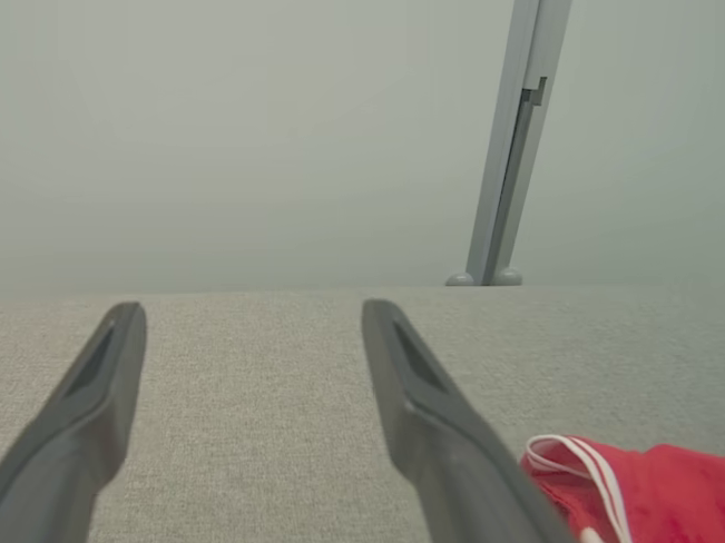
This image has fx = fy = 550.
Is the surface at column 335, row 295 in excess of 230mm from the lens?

yep

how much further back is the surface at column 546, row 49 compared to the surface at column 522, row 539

about 637mm

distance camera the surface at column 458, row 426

about 79mm

